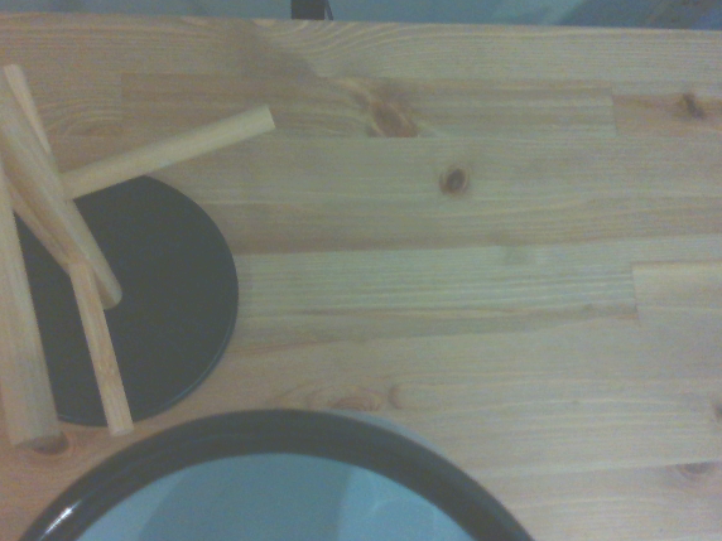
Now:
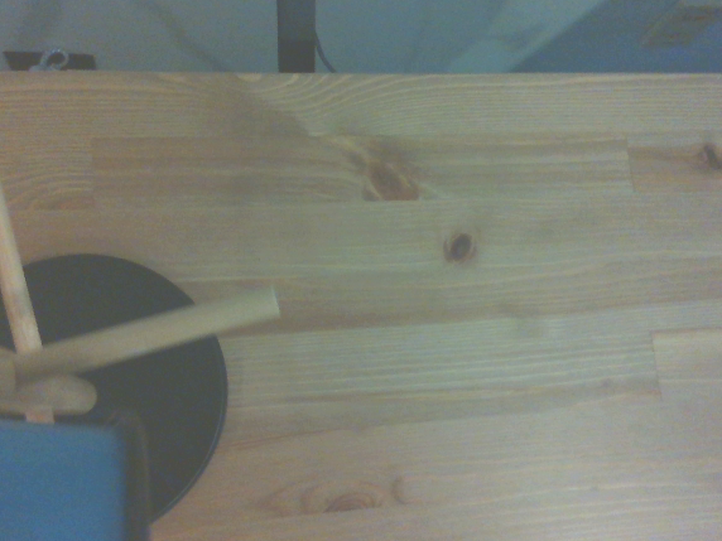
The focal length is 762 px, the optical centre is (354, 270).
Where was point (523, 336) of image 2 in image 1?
[511, 262]
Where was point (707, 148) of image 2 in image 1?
[687, 97]
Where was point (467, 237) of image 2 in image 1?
[462, 172]
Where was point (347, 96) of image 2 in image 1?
[353, 42]
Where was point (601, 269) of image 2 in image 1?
[586, 204]
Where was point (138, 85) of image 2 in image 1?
[163, 27]
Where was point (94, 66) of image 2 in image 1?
hidden
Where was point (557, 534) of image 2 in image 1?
[539, 440]
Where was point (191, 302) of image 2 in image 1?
[209, 221]
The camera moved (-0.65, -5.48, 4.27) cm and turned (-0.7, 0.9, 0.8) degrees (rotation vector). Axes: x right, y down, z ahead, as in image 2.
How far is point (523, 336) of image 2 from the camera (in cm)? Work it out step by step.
Same point in image 1: (511, 262)
Lens distortion: small
Corrected for the turn = (511, 262) rotated by (0.7, -0.9, -0.8) degrees = (498, 251)
Parallax in y = 251 - 336 = -85 px
Pixels from centre = 251 - 270 = -19 px
Depth = (focal length * move down - pixels from centre * move ahead) / parallax = (762 * (-5.48) - (-19) * 4.27) / (-85) = (-4175.76 - (-81.13)) / (-85) = -4094.63 / (-85) = 48.2 cm
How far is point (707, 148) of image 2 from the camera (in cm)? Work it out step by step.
Same point in image 1: (687, 97)
Lens distortion: small
Corrected for the turn = (687, 97) rotated by (0.7, -0.9, -0.8) degrees = (671, 84)
Parallax in y = 84 - 148 = -64 px
Pixels from centre = 84 - 270 = -186 px
Depth = (focal length * move down - pixels from centre * move ahead) / parallax = (762 * (-5.48) - (-186) * 4.27) / (-64) = (-4175.76 - (-794.22)) / (-64) = -3381.54 / (-64) = 52.8 cm
